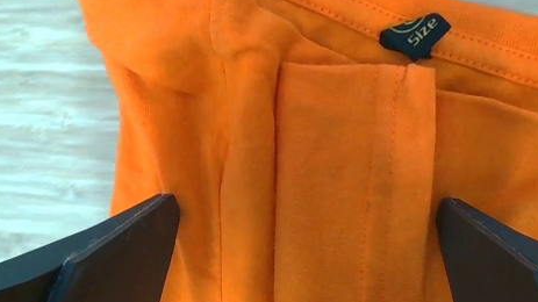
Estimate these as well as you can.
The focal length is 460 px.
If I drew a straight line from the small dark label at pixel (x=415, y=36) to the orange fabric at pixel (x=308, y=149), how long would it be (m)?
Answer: Measured in 3D, the distance from the small dark label at pixel (x=415, y=36) to the orange fabric at pixel (x=308, y=149) is 0.048 m.
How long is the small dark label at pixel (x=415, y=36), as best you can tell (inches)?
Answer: In real life, the small dark label at pixel (x=415, y=36) is about 0.8 in long.
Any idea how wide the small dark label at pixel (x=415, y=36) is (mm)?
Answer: Side to side, the width of the small dark label at pixel (x=415, y=36) is about 12 mm.
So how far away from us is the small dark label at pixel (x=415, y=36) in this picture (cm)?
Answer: The distance between the lens and the small dark label at pixel (x=415, y=36) is 14.0 cm.
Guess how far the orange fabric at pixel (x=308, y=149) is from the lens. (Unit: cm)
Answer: Measured from the camera, the orange fabric at pixel (x=308, y=149) is 13.7 cm away.
